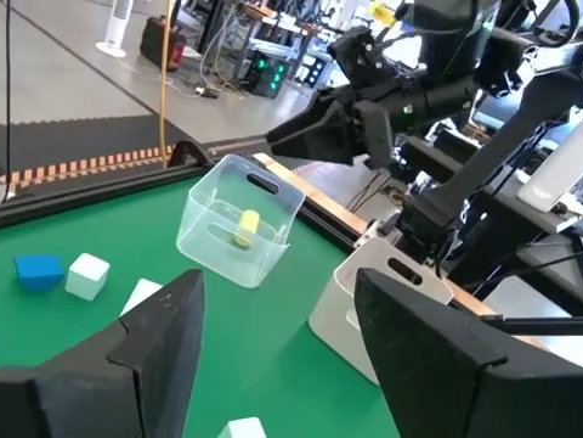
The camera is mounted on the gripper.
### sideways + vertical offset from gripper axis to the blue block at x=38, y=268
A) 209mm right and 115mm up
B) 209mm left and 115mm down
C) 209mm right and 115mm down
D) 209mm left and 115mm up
B) 209mm left and 115mm down

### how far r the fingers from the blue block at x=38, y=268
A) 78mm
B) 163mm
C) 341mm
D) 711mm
C) 341mm

